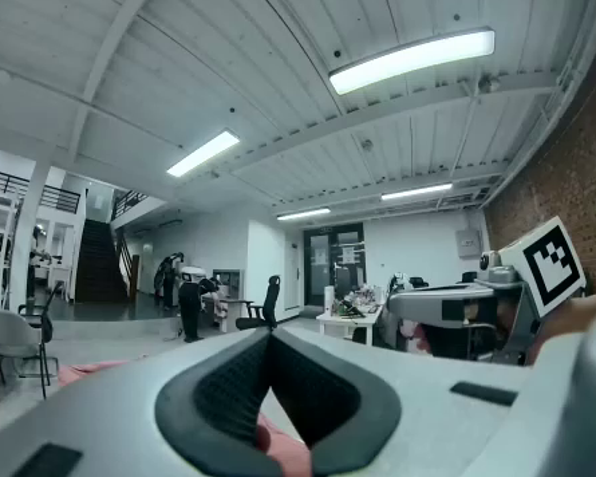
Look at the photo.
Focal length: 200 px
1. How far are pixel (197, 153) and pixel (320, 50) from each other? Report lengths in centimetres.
153.5 centimetres
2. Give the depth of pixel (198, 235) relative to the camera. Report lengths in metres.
4.700 metres
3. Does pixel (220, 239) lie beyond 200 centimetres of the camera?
Yep
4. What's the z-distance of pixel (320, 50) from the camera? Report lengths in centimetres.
126.3 centimetres
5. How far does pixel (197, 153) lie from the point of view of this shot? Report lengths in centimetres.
186.9 centimetres
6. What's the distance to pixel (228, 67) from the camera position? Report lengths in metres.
1.335 metres
